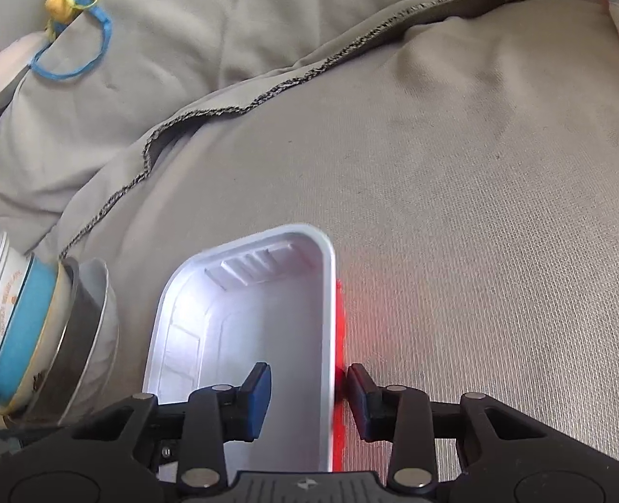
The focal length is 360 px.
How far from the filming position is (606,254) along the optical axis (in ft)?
0.431

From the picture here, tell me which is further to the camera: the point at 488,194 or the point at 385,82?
the point at 385,82

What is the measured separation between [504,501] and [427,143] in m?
0.223

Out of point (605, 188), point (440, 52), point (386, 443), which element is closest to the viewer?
point (386, 443)

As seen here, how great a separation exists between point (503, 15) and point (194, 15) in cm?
39.1

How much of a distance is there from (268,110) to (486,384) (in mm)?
351

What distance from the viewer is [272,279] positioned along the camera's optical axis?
18.7 centimetres

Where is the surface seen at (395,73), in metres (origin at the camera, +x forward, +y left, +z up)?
(0.303, -0.080, 0.169)

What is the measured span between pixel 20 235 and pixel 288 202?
75.8 cm

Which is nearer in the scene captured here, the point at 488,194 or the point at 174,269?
the point at 488,194

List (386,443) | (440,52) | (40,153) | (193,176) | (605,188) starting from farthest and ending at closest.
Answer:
(40,153), (193,176), (440,52), (605,188), (386,443)

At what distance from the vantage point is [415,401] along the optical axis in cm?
8.5

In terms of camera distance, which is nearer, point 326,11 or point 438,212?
point 438,212

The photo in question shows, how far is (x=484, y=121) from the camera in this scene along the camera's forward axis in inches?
8.49

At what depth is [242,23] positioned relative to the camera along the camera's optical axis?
0.411m

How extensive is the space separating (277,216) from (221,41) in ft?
1.068

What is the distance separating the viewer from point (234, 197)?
30.1 centimetres

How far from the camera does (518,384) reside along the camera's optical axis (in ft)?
0.408

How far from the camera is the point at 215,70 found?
0.453 m

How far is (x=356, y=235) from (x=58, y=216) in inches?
26.60

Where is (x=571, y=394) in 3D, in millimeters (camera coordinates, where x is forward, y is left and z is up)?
(110, -108, -55)

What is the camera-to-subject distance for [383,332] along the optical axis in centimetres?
16.8

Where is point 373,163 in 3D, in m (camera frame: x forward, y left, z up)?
(0.242, -0.044, 0.061)
